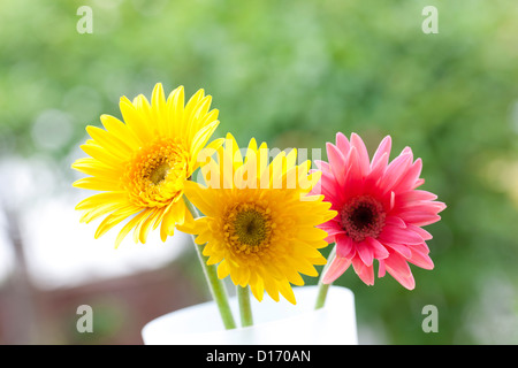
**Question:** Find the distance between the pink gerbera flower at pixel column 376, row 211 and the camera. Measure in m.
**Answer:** approx. 0.511 metres

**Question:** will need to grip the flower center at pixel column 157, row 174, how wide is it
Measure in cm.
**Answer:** approx. 4.3 centimetres

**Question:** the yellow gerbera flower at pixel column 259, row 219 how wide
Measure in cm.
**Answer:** approx. 10.1 centimetres

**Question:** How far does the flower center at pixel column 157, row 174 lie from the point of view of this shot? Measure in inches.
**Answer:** approx. 20.0 inches

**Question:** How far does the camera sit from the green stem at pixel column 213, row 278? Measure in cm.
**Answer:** approx. 51.9 centimetres

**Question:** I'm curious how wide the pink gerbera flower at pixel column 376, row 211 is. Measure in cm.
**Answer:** approx. 9.5 centimetres

